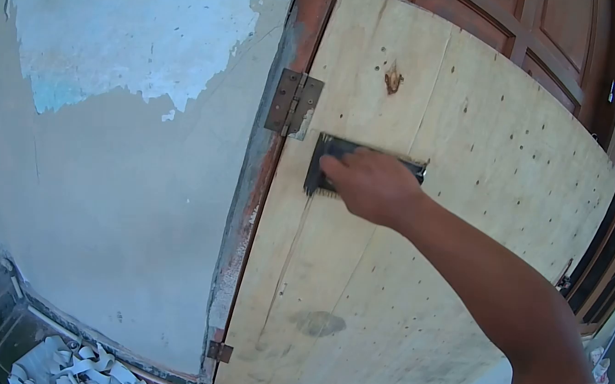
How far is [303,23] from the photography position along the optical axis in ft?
1.17

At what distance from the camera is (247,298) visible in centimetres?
55.9

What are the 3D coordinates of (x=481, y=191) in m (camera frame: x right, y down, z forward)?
(0.308, -0.002, 0.433)

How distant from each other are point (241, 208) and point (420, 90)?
34.6 cm

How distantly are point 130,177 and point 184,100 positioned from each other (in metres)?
0.17

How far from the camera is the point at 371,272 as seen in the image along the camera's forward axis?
50.6 centimetres

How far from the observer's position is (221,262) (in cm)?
51.7

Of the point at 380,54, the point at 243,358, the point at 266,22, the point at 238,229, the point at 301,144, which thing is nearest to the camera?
the point at 266,22

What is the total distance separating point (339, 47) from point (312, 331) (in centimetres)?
56.0

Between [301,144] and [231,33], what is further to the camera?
[301,144]

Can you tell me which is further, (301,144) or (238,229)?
(238,229)

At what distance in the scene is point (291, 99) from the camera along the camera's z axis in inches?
15.81

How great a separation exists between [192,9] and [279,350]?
724mm

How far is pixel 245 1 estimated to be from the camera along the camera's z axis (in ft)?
1.05

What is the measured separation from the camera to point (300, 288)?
53.4cm

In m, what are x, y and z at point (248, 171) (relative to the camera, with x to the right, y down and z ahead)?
(-0.094, -0.033, 0.448)

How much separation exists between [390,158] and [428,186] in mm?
130

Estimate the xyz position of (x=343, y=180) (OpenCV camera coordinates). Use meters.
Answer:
(0.045, -0.014, 0.356)

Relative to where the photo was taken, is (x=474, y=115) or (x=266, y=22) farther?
(x=474, y=115)

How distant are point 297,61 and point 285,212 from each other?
24.4 cm

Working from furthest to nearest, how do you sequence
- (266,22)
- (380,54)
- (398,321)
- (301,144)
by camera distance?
(398,321), (301,144), (380,54), (266,22)

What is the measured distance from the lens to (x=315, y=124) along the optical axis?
0.42 meters

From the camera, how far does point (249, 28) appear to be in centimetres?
33.8
